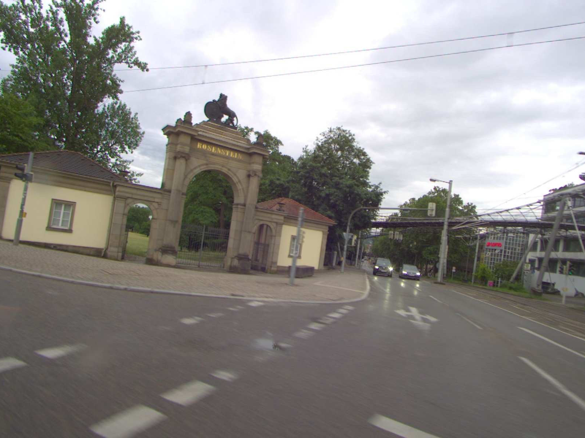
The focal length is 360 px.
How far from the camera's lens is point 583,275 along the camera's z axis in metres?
44.3

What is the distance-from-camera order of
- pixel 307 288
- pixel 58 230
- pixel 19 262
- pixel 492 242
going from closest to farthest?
pixel 19 262 < pixel 307 288 < pixel 58 230 < pixel 492 242

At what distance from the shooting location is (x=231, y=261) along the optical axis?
25.0 m

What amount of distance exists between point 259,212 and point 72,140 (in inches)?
915

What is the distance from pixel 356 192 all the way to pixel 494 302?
17.4 meters

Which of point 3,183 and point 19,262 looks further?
point 3,183

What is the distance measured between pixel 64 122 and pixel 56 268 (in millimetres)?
38001

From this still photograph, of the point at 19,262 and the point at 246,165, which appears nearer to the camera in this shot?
the point at 19,262

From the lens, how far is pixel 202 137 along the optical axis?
23464 millimetres

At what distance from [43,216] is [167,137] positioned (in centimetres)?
827

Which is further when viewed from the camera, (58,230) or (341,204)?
(341,204)

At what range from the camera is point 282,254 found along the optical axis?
96.1ft

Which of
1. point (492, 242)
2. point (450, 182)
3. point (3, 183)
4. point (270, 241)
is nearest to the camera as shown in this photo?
point (3, 183)

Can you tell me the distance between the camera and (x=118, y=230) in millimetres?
21558

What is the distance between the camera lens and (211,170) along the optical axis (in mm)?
24170

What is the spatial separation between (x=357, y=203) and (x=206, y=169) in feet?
49.8

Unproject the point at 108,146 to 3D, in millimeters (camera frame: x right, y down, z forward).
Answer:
(-19673, -7454, 39496)

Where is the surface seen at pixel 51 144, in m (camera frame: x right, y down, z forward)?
(-22.39, -6.63, 34.52)

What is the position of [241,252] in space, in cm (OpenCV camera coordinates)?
(-346, 223, 2471)

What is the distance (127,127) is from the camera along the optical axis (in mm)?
40344

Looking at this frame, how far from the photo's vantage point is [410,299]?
12884 millimetres

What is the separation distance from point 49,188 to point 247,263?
40.2ft

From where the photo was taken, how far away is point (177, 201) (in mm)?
22344
